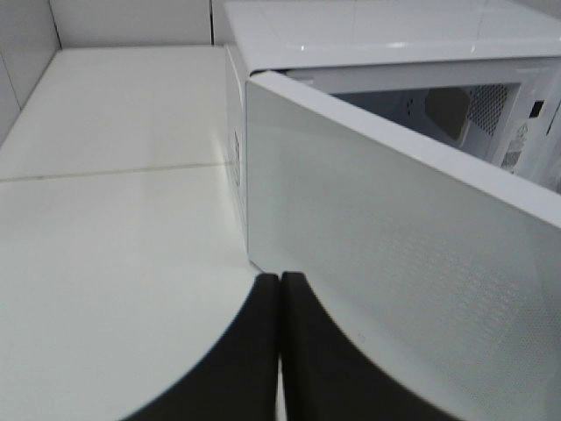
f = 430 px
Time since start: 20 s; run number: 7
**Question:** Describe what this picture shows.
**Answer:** A dark, pointed gripper reaches into view over a plain pale surface, beside a light grey panel and a white box-like unit with a dark opening and mesh vents.

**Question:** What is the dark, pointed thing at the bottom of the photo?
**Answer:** It is the gripper of the robot or hand-held tool that carries the camera.

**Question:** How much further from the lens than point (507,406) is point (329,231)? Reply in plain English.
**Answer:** Taking point (507,406) as the reference, point (329,231) is farther away by 76 mm.

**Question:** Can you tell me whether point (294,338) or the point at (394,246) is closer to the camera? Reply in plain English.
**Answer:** In the depth comparison of point (294,338) and the point at (394,246), the closer one is point (294,338).

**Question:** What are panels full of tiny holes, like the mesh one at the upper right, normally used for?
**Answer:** Letting air through

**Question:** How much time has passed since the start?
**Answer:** 20 s

